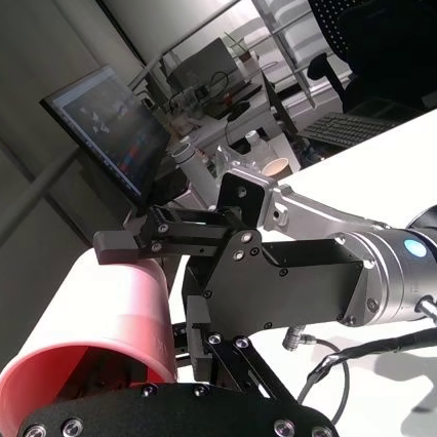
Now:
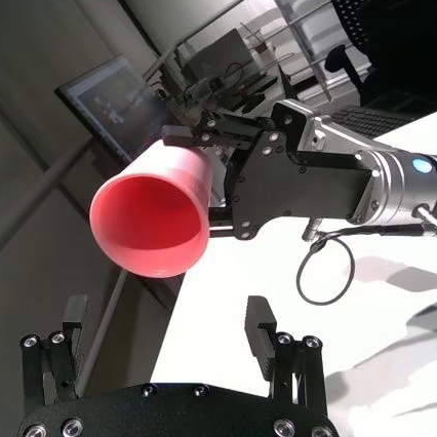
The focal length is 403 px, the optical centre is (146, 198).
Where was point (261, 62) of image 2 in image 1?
[245, 70]
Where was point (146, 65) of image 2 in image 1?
[131, 74]
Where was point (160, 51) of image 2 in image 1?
[145, 61]
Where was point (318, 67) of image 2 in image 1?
[301, 74]
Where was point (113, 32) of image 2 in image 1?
[98, 42]
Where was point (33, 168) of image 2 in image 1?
[20, 179]
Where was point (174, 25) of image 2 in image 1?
[160, 34]
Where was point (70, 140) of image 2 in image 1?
[56, 150]
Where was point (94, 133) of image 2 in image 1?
[81, 144]
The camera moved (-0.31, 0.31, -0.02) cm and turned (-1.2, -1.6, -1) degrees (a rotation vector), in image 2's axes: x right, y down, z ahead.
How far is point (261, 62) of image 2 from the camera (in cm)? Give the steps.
Match in image 1: (245, 70)
Lens distortion: small
Corrected for the turn = (245, 70) rotated by (1.2, 1.6, 1) degrees = (260, 62)
Parallax in x = 260 - 261 = -1 px, too small to triangulate
Estimated depth: about 196.3 cm
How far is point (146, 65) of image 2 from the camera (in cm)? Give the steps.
Match in image 1: (131, 74)
Lens distortion: small
Corrected for the turn = (131, 74) rotated by (1.2, 1.6, 1) degrees = (144, 65)
Parallax in x = 144 - 146 = -2 px, too small to triangulate
Estimated depth: about 278.4 cm
